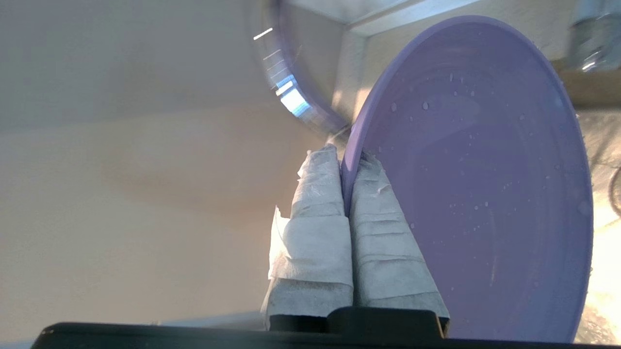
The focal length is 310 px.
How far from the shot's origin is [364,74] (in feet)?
2.118

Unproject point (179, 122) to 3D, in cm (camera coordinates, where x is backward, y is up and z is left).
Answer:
(-52.8, 9.0, 22.2)

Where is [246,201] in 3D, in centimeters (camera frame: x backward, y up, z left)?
(-60.3, -5.0, 12.4)

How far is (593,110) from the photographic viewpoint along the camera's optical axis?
47.2 cm

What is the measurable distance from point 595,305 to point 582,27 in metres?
0.411

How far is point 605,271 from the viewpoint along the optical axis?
0.447 metres

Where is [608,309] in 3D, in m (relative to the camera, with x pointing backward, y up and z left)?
(-0.442, -0.193, -0.430)

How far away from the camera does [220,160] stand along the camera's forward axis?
0.571m

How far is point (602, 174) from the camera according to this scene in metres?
0.459

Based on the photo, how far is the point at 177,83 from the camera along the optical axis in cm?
51.8

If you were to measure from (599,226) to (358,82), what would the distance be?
47.0cm

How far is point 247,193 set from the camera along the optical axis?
603 millimetres

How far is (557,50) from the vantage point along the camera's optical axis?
0.328m

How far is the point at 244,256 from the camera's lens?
616 mm

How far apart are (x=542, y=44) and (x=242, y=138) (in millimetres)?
461
